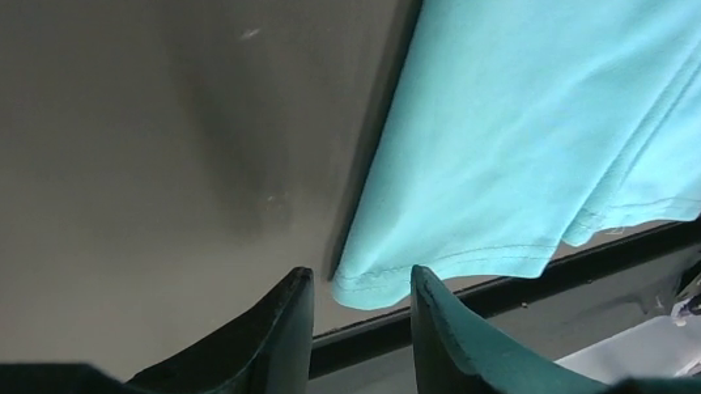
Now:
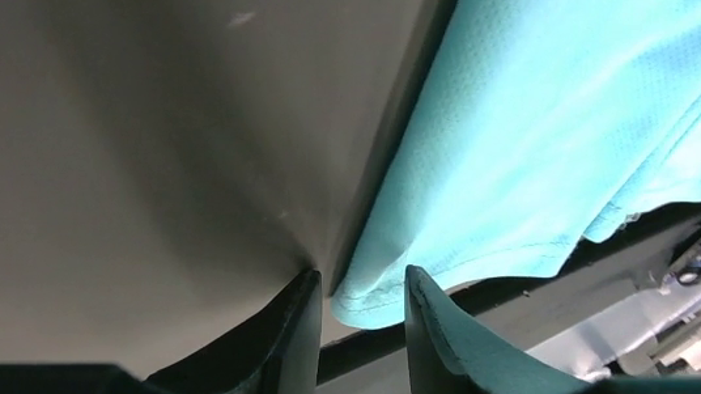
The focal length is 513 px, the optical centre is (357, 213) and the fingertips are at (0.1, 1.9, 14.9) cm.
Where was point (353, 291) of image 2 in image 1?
[347, 271]
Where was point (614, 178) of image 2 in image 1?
[583, 185]
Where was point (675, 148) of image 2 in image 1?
[637, 160]
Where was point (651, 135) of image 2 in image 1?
[611, 145]
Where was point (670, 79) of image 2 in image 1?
[620, 95]
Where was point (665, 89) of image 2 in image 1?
[617, 104]
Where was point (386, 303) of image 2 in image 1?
[376, 285]
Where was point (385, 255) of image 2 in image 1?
[371, 239]
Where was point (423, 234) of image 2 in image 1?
[408, 224]
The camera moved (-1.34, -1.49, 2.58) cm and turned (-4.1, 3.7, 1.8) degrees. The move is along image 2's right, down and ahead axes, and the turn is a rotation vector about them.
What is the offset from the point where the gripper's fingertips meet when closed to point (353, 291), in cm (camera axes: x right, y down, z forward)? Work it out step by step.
Same point in image 1: (347, 271)
Lens distortion: small
Corrected for the turn = (347, 271) rotated by (4.1, -3.7, -1.8) degrees = (315, 235)
Disparity in y = 235 - 291 = -56 px
Pixels from centre = 235 - 213 = 22 px
Depth = (focal length * move down - pixels from centre * move ahead) / disparity = (513 * (-1.49) - 22 * 2.58) / (-56) = (-764.37 - 56.76) / (-56) = -821.13 / (-56) = 14.7 cm
Right of the camera = (x - centre x) * depth / focal length = (353 - 357) * 14.7 / 513 = -0.1 cm
Down from the camera = (y - centre y) * depth / focal length = (291 - 213) * 14.7 / 513 = 2.2 cm
Offset = (right, down, depth) - fingertips = (-0.1, 2.2, 14.7) - (0.1, 1.9, 14.9) = (-0.2, 0.3, -0.2) cm
If I closed now, would that point be between the fingertips? yes
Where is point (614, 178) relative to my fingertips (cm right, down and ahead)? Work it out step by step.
Same point in image 1: (583, 185)
Lens distortion: small
Corrected for the turn = (583, 185) rotated by (4.1, -3.7, -1.8) degrees = (544, 143)
Disparity in x = 544 - 614 = -70 px
Pixels from centre = 544 - 357 = 187 px
Depth = (focal length * move right - pixels from centre * move ahead) / disparity = (513 * (-1.34) - 187 * 2.58) / (-70) = (-687.42 - 482.46) / (-70) = -1169.88 / (-70) = 16.7 cm
Right of the camera = (x - centre x) * depth / focal length = (614 - 357) * 16.7 / 513 = 8.4 cm
Down from the camera = (y - centre y) * depth / focal length = (178 - 213) * 16.7 / 513 = -1.1 cm
Offset = (right, down, depth) - fingertips = (8.4, -1.1, 16.7) - (0.1, 1.9, 14.9) = (8.3, -3.0, 1.8) cm
If I closed now, would that point be between the fingertips? no
